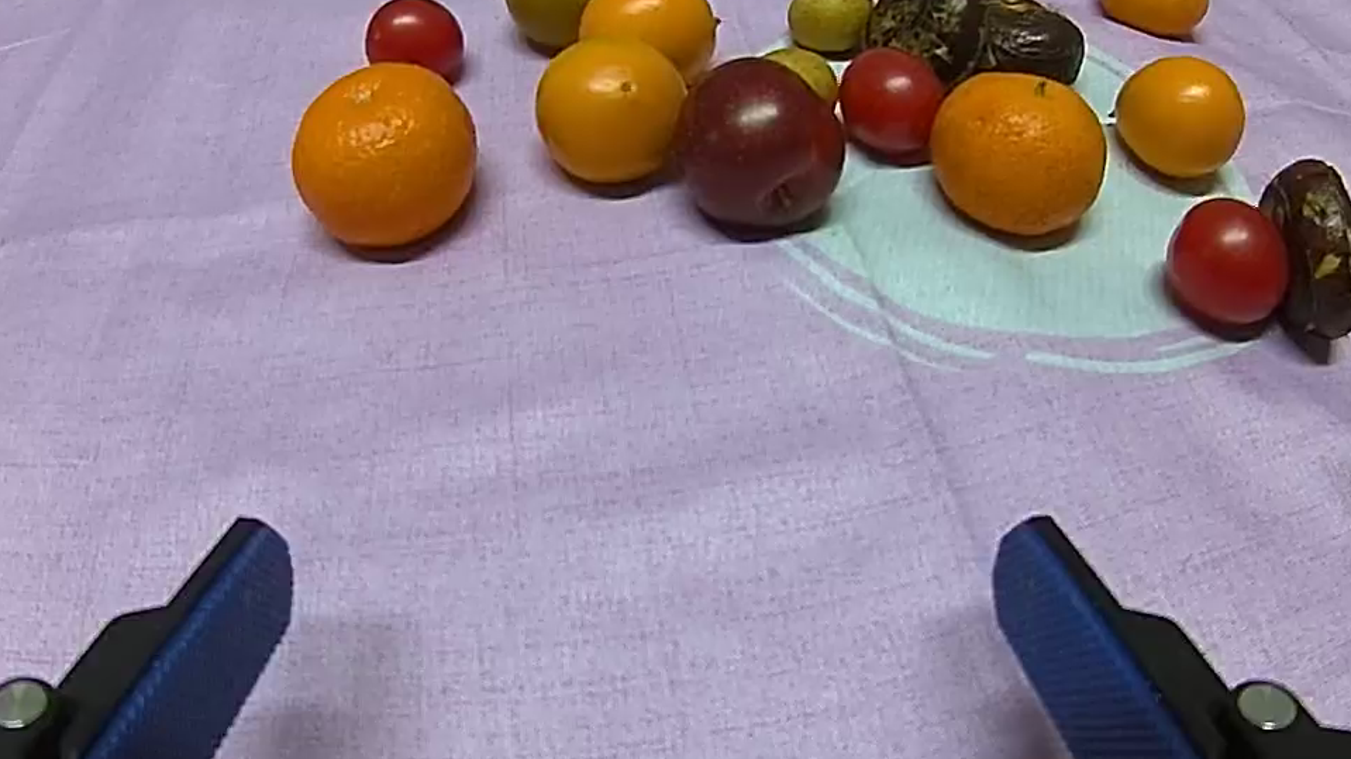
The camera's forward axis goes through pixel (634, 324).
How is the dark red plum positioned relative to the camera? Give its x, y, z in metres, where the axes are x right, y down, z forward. 0.026, -0.029, 0.182
